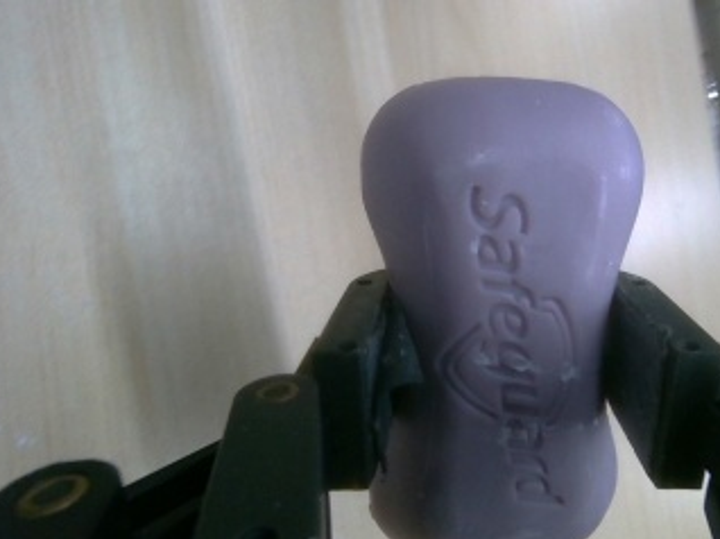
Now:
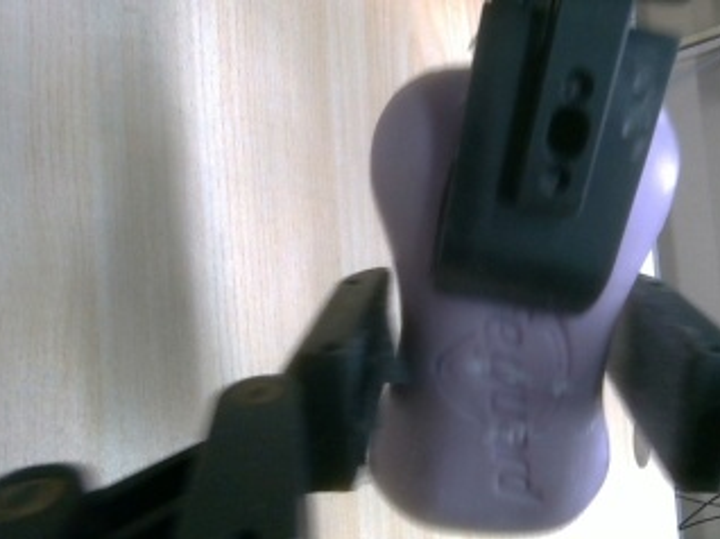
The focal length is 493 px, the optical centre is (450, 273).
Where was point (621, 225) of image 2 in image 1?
moved
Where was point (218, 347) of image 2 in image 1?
[290, 282]
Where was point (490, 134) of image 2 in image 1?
moved
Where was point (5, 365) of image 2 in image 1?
[96, 314]
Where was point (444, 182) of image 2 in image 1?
moved
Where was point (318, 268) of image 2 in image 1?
hidden
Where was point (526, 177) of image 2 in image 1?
moved
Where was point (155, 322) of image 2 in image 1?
[223, 263]
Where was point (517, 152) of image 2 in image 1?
moved
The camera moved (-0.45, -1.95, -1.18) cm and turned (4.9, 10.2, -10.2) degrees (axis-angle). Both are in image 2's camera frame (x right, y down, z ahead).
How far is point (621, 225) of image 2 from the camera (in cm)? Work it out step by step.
In image 1: it moved, so can't triangulate
Depth by eye ≈ 7.0 cm
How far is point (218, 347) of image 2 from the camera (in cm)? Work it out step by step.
In image 1: (290, 282)
Lens distortion: small
Without the rotation = (290, 282) rotated by (-4.9, -10.2, 10.2) degrees = (183, 287)
Shift in y = 287 − 347 = -60 px
Pixels from centre = 287 − 273 = 14 px
Depth = (focal length × move down − pixels from centre × move ahead) ÷ shift = (493 × (-1.95) − 14 × (-1.18)) ÷ (-60) = (-961.35 − (-16.52)) ÷ (-60) = -944.83 ÷ (-60) = 15.7 cm
